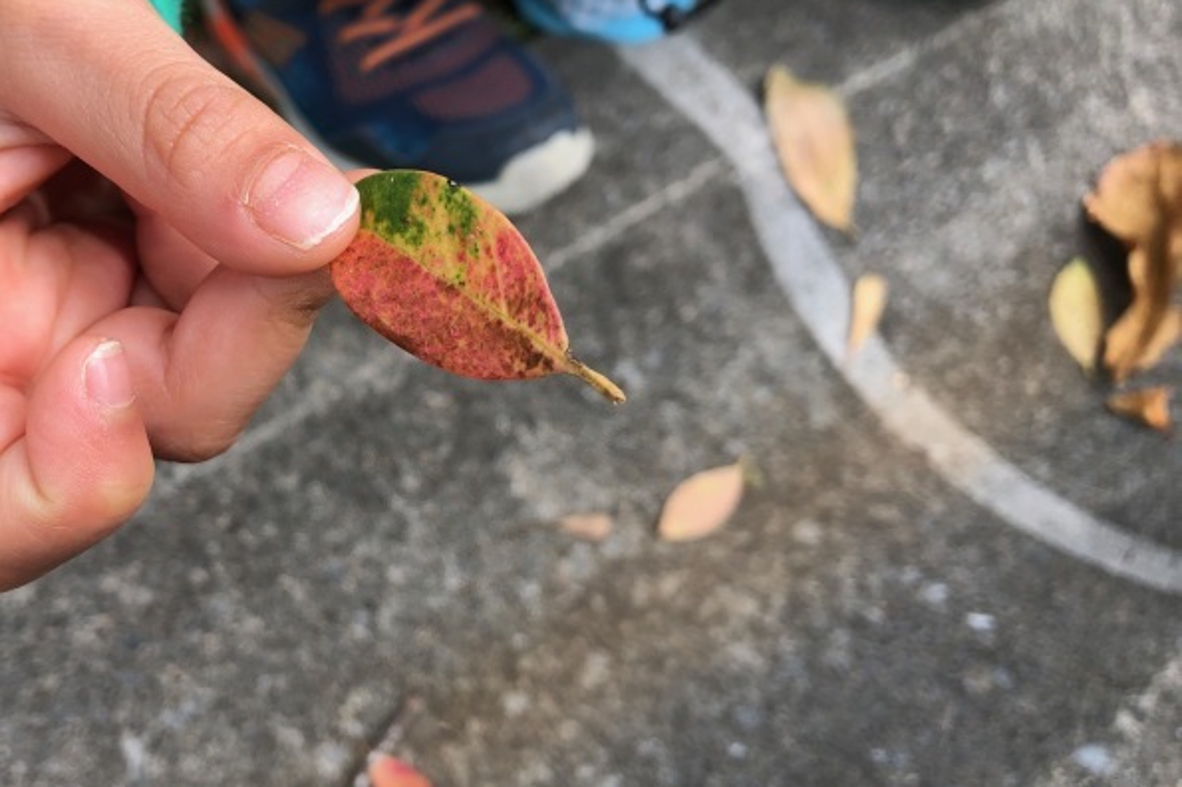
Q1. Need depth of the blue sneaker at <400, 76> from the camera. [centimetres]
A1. About 65.4 cm.

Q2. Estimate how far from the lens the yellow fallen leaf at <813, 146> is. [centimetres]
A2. About 66.2 cm.

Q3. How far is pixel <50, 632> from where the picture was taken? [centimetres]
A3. About 55.5 cm.

